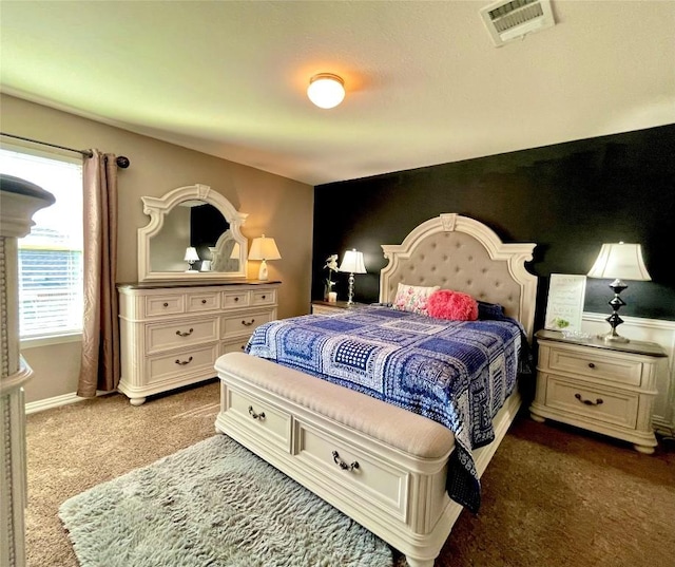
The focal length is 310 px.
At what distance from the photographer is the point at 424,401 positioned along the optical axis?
1.49 meters

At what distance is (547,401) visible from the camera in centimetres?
258

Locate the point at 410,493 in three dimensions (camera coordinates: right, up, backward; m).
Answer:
(0.31, -0.89, -1.33)

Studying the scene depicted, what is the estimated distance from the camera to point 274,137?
2879 mm

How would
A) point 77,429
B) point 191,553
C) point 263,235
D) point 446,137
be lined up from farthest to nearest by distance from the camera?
point 263,235
point 446,137
point 77,429
point 191,553

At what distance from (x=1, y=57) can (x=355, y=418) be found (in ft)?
9.41

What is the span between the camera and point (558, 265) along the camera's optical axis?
2.83 metres

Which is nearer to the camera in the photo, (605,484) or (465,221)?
(605,484)

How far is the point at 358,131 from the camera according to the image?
8.80ft

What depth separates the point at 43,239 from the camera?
2.45 m

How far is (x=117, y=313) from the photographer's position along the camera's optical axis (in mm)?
2744

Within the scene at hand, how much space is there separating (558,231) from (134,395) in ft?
13.0

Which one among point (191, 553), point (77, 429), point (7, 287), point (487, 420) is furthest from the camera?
point (77, 429)

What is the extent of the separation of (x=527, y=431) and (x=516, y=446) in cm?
30

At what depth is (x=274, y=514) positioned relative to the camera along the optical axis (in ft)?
5.13

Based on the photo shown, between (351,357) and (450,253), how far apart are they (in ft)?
6.83

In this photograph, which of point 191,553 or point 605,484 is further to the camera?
point 605,484

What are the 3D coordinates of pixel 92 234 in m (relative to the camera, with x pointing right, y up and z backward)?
(-2.00, 0.40, -2.55)

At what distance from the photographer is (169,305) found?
9.14 feet

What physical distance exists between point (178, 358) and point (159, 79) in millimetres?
2199

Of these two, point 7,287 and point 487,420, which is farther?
point 487,420

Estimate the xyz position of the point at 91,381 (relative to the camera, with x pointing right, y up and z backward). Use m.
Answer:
(-2.05, -0.82, -2.61)

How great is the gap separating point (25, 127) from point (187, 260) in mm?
1502
